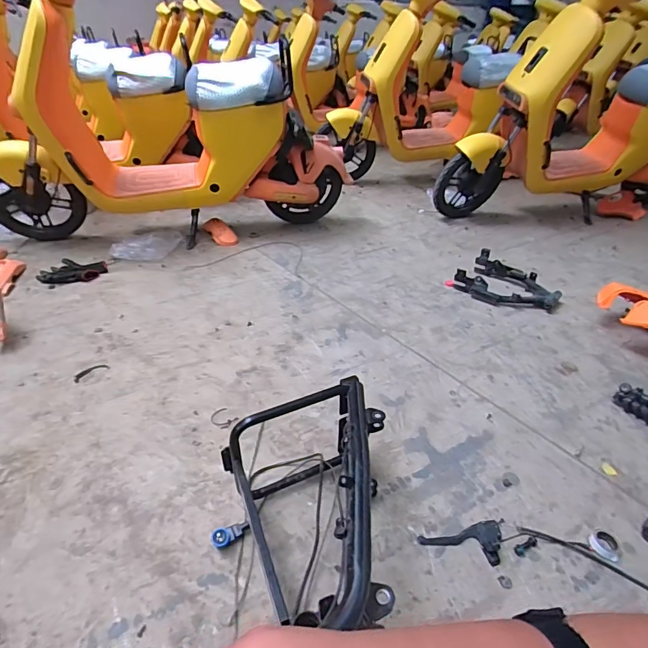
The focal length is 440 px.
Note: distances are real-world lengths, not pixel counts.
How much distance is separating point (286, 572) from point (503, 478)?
490 mm

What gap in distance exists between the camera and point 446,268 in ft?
5.559

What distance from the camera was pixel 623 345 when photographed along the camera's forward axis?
1301 mm

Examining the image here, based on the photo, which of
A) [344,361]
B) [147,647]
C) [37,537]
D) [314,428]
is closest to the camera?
[147,647]

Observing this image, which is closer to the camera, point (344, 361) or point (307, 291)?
point (344, 361)

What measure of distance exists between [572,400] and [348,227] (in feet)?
4.055

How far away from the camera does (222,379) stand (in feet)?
3.900

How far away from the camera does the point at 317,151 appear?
1.807m

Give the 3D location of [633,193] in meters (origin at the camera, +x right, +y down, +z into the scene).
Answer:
(1.497, -0.631, 2.132)

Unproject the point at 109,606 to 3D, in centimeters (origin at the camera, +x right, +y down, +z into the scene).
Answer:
(-35.4, 46.6, 72.9)

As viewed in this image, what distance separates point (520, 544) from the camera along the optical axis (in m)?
0.818

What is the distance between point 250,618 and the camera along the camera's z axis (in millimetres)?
712

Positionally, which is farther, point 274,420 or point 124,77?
point 124,77

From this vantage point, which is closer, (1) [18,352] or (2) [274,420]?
(2) [274,420]

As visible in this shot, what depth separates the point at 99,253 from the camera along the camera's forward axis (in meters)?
1.780

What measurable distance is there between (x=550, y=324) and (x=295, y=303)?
831mm

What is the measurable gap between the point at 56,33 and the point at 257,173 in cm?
78.2

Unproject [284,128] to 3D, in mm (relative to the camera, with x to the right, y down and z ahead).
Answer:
(-154, -761, 1717)

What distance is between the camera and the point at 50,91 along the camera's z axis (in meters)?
1.470

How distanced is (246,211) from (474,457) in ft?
5.424

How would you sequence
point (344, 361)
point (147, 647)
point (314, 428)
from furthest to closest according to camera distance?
point (344, 361)
point (314, 428)
point (147, 647)

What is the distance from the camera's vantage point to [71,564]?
0.782m

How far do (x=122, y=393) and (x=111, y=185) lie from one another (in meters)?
0.974
